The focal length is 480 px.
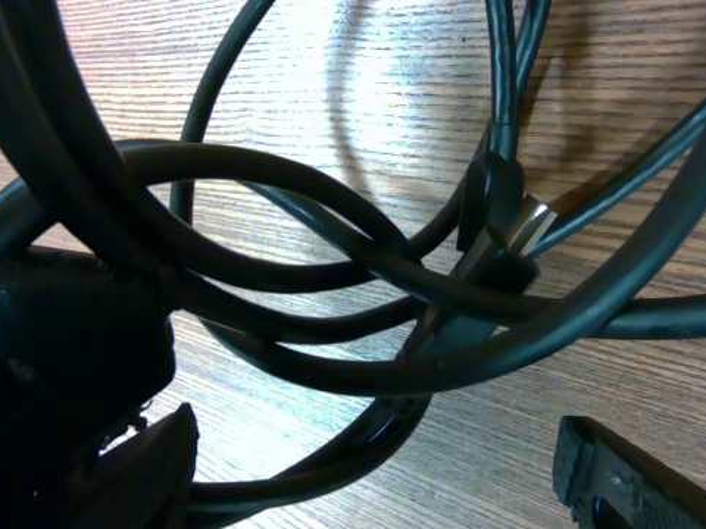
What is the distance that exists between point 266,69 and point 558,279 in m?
0.115

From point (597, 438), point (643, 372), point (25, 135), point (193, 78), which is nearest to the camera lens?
point (25, 135)

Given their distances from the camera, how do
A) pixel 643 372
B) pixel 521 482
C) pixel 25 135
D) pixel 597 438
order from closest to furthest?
1. pixel 25 135
2. pixel 597 438
3. pixel 643 372
4. pixel 521 482

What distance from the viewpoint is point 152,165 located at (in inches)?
2.89

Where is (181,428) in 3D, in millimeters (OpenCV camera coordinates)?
(-32, 30, 90)

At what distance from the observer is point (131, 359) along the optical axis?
0.063 meters

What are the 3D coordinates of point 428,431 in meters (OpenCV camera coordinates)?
(0.024, 0.053, 0.150)

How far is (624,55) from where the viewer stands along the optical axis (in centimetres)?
10.2

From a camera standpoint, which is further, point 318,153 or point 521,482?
point 318,153

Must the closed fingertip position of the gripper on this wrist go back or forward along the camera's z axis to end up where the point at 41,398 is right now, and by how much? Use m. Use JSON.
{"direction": "back", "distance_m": 0.037}

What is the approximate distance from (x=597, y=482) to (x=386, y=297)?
3.25 inches

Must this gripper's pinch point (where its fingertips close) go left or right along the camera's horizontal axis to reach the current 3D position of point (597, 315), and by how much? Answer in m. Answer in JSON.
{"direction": "right", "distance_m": 0.028}

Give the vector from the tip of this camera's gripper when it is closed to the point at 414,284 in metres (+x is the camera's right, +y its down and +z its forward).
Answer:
(0.006, -0.031, -0.002)

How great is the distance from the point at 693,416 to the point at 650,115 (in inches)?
2.78

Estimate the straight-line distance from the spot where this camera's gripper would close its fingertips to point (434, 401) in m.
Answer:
0.056

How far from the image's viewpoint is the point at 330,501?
18.1 cm

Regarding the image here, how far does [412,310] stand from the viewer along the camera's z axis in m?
0.113

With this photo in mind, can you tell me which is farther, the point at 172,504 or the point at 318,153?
the point at 318,153

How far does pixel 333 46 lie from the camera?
14.5cm

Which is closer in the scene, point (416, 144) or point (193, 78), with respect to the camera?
point (416, 144)

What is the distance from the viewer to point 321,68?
0.149 metres

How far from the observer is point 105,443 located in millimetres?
65

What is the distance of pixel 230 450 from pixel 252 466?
0.54 inches

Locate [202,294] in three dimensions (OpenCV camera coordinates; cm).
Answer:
(-2.3, 0.5, 7.5)

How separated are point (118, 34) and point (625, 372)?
225mm

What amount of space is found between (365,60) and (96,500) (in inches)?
4.88

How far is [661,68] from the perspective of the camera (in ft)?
0.324
